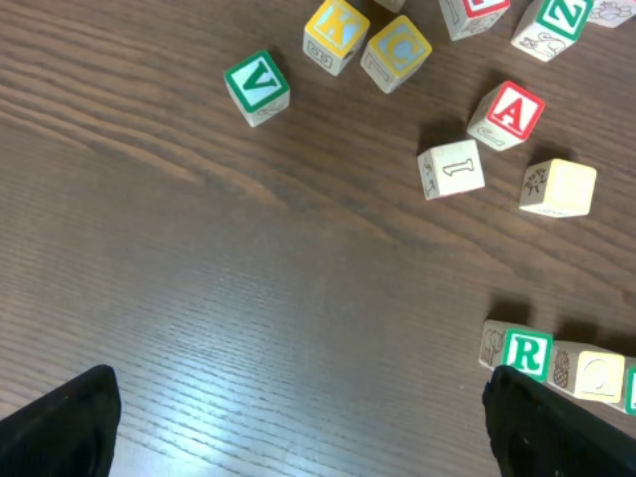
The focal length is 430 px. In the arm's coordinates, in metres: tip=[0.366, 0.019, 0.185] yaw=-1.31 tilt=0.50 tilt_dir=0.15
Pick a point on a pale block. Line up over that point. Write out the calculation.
Pale block: pixel (449, 163)
Where the gripper would land: (280, 301)
Offset right in the image ~ 0.102 m
Offset up in the image ~ 0.088 m
Image right, in the arm's axes = (cos(yaw), sin(yaw)) = (cos(-1.31), sin(-1.31)) = (0.258, -0.966)
Image up, in the arm's axes = (-sin(yaw), cos(yaw)) = (0.966, 0.258)
Move = offset right * image right + offset up * image up = 0.102 * (0.258, -0.966) + 0.088 * (0.966, 0.258) = (0.111, -0.076) m
Goal = tip + move = (0.366, 0.019) + (0.111, -0.076) = (0.477, -0.057) m
Length of the move = sqrt(0.111**2 + (-0.076)**2) = 0.135 m
Lined up to begin with (within 0.02 m)? 0.135 >= 0.02, so no
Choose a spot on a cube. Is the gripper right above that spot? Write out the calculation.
Cube: pixel (558, 184)
Where the gripper would land: (280, 301)
Offset right in the image ~ 0.171 m
Offset up in the image ~ 0.075 m
Image right, in the arm's axes = (cos(yaw), sin(yaw)) = (cos(-1.31), sin(-1.31)) = (0.258, -0.966)
Image up, in the arm's axes = (-sin(yaw), cos(yaw)) = (0.966, 0.258)
Move = offset right * image right + offset up * image up = 0.171 * (0.258, -0.966) + 0.075 * (0.966, 0.258) = (0.117, -0.146) m
Goal = tip + move = (0.366, 0.019) + (0.117, -0.146) = (0.483, -0.127) m
Length of the move = sqrt(0.117**2 + (-0.146)**2) = 0.187 m
Lined up (within 0.02 m)? 0.187 >= 0.02, so no
